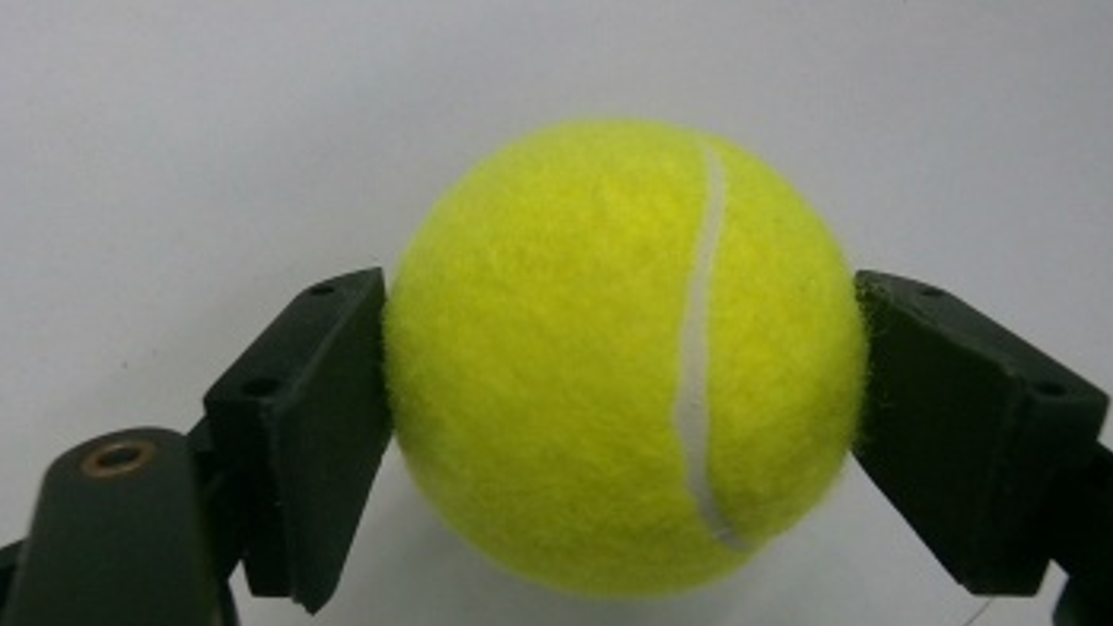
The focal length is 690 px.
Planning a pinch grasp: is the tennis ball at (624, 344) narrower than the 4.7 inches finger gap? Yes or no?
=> Yes.
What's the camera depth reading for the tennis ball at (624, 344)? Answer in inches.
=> 3.3 inches.
